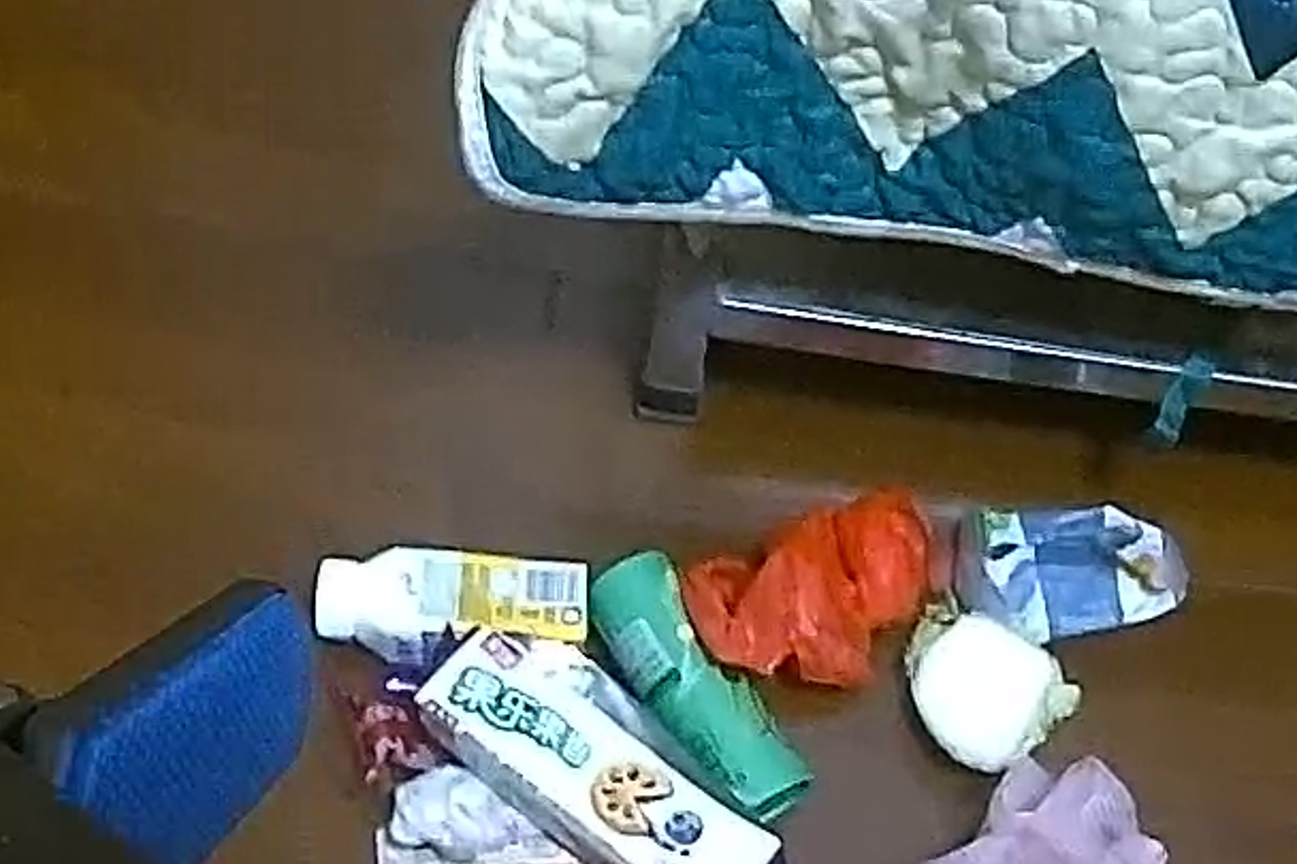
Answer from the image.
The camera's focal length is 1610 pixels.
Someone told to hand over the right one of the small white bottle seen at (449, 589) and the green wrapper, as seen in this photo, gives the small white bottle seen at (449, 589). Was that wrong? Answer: yes
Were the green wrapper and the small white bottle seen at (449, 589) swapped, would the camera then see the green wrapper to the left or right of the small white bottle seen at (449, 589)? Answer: left
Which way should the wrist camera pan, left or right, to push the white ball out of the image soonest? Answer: left
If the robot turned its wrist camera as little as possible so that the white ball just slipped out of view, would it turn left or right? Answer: left
